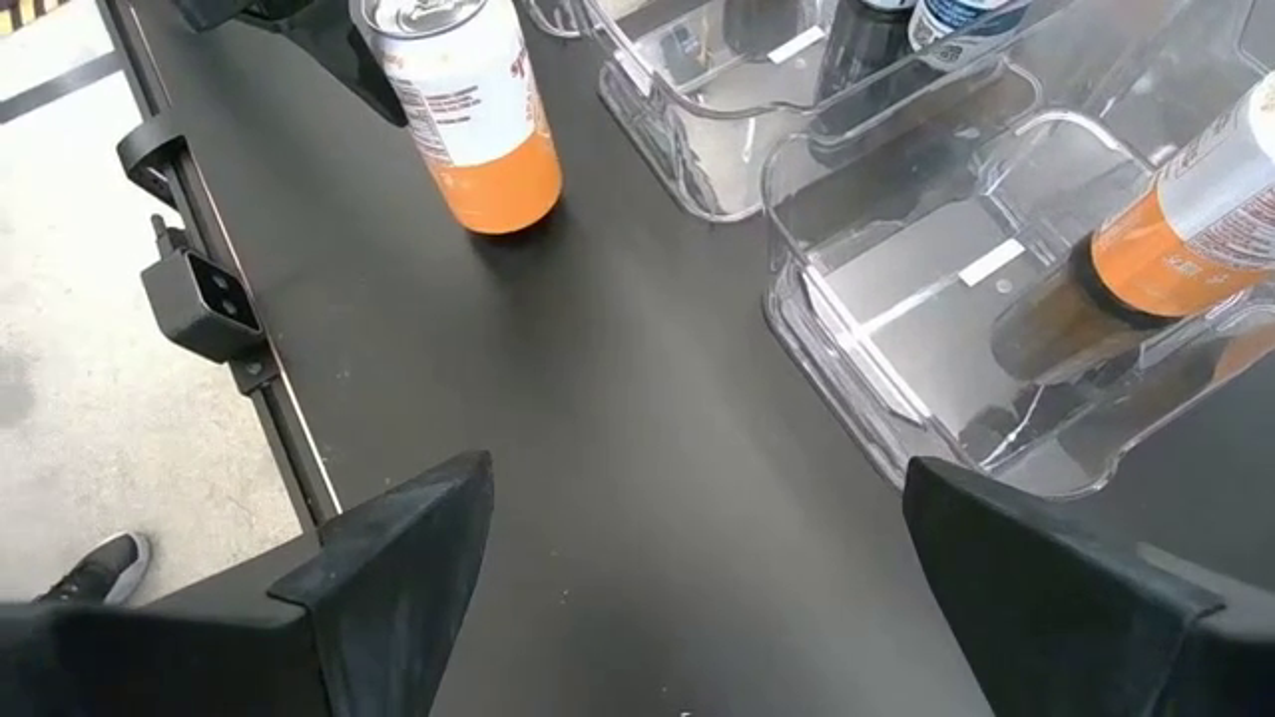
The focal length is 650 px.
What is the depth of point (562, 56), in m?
0.42
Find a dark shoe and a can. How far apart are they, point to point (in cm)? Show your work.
Dark shoe: pixel (104, 578), depth ≈ 115.6 cm
Can: pixel (449, 42), depth ≈ 26.0 cm
Gap in the image plane ≈ 103.6 cm
Depth gap = 115.6 - 26.0 = 89.6 cm
Total distance = sqrt(gap in the image plane^2 + depth gap^2) = sqrt(103.6^2 + 89.6^2) = 137.0 cm
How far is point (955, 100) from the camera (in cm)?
38.7
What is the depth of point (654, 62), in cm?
41.4
